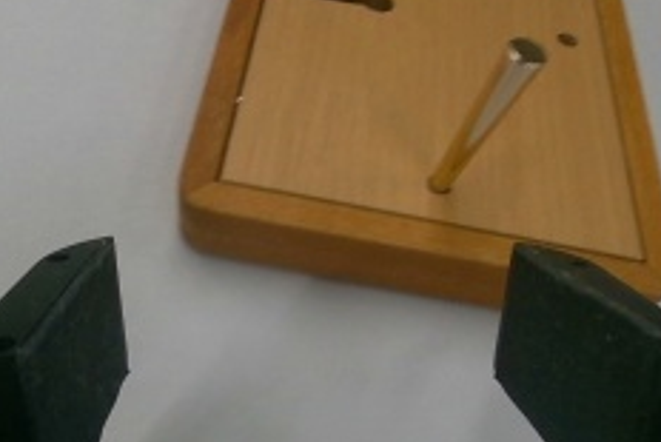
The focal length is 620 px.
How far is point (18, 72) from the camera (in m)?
0.183
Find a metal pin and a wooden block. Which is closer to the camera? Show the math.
Metal pin: at (525, 61), depth ≈ 11.4 cm
Wooden block: at (343, 81), depth ≈ 16.3 cm
Compare the depths: 11.4 < 16.3
Closer: metal pin
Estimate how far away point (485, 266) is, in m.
0.143
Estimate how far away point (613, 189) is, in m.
0.155
